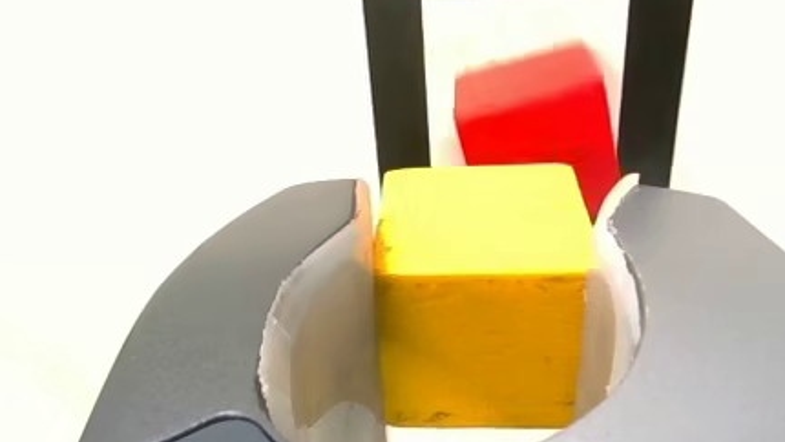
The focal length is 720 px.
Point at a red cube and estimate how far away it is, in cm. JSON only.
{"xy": [530, 108], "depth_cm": 19.1}
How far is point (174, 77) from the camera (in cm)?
23.9
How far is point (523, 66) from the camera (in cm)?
21.4
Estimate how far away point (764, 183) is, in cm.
23.4
